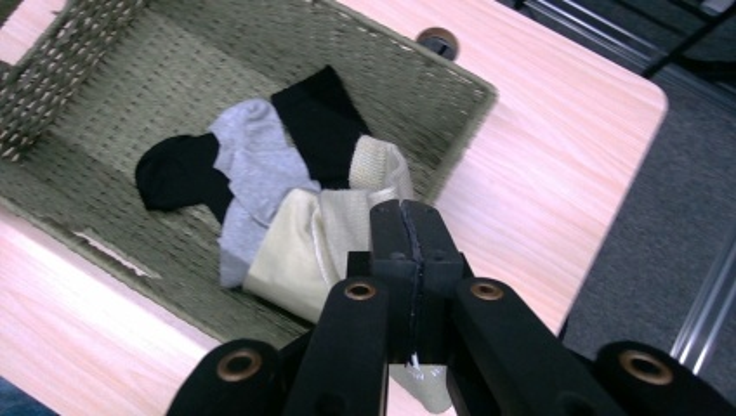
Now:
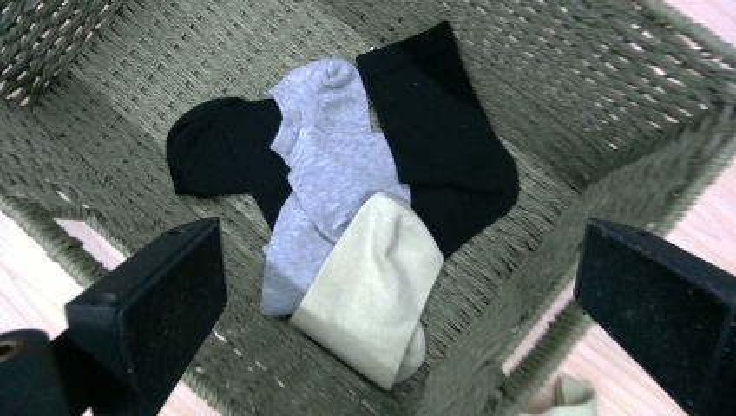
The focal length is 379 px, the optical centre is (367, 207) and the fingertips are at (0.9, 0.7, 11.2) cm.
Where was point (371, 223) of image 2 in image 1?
[293, 210]
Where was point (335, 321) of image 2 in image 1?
[276, 281]
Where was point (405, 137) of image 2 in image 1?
[311, 148]
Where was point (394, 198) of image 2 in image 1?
[308, 190]
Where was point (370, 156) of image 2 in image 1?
[288, 164]
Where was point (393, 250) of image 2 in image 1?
[310, 226]
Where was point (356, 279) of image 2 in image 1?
[287, 250]
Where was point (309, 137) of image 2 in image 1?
[241, 156]
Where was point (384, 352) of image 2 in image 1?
[313, 298]
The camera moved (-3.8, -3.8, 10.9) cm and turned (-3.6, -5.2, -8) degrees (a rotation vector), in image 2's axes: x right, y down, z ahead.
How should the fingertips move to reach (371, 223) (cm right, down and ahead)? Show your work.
Same point in image 1: (293, 210)
Lens distortion: small
With the camera's turn undone = (293, 210) rotated by (3.6, 5.2, 8) degrees = (330, 179)
Disparity in y = 179 - 223 = -44 px
Pixels from centre = 179 - 207 = -28 px
Depth = (focal length * move down - pixels from centre * move ahead) / disparity = (379 * (-3.8) - (-28) * 10.9) / (-44) = (-1440.2 - (-305.2)) / (-44) = -1135 / (-44) = 25.8 cm
Right of the camera = (x - centre x) * depth / focal length = (371 - 367) * 25.8 / 379 = 0.3 cm
Down from the camera = (y - centre y) * depth / focal length = (223 - 207) * 25.8 / 379 = 1.1 cm
Offset = (right, down, depth) - fingertips = (0.3, 1.1, 25.8) - (0.9, 0.7, 11.2) = (-0.6, 0.4, 14.6) cm
Between the fingers? no
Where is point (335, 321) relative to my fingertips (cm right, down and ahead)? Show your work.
Same point in image 1: (276, 281)
Lens distortion: small
With the camera's turn undone = (276, 281) rotated by (3.6, 5.2, 8) degrees = (305, 245)
Disparity in y = 245 - 321 = -76 px
Pixels from centre = 245 - 207 = 38 px
Depth = (focal length * move down - pixels from centre * move ahead) / disparity = (379 * (-3.8) - 38 * 10.9) / (-76) = (-1440.2 - 414.2) / (-76) = -1854.4 / (-76) = 24.4 cm
Right of the camera = (x - centre x) * depth / focal length = (335 - 367) * 24.4 / 379 = -2.1 cm
Down from the camera = (y - centre y) * depth / focal length = (321 - 207) * 24.4 / 379 = 7.3 cm
Offset = (right, down, depth) - fingertips = (-2.1, 7.3, 24.4) - (0.9, 0.7, 11.2) = (-3.0, 6.6, 13.2) cm
Between the fingers? no
